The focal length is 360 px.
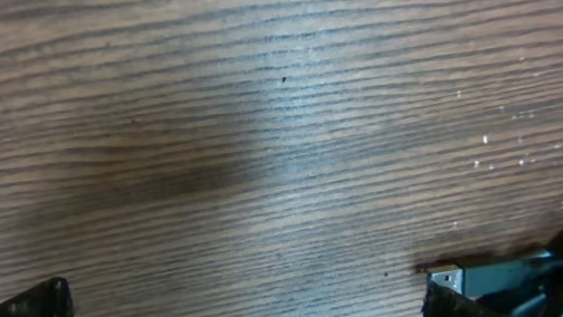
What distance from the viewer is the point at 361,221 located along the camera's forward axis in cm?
15.5

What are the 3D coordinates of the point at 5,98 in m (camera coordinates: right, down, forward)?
(-0.105, -0.023, 0.130)

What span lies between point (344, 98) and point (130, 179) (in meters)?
0.092

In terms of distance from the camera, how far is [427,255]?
16.0 cm

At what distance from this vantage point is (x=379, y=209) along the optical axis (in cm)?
15.5

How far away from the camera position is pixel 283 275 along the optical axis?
0.151 m

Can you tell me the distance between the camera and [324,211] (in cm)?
15.2

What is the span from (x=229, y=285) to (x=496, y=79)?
0.140m

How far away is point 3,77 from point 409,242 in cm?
17.6

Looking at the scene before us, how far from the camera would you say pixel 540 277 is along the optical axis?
0.155 m

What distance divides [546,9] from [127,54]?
0.560 ft

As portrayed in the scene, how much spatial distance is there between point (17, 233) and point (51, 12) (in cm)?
8.7

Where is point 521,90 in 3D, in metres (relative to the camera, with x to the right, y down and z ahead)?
(0.100, -0.028, 0.161)

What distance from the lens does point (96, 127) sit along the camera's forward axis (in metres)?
0.136

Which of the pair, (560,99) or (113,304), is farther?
(560,99)

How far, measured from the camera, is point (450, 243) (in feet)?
0.530

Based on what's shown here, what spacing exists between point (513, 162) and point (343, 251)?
0.083m

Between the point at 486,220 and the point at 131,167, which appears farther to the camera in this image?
the point at 486,220

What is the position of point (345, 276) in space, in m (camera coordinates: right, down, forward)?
(0.027, 0.050, 0.156)

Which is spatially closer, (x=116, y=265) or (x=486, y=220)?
(x=116, y=265)

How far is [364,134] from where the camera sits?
0.152 m
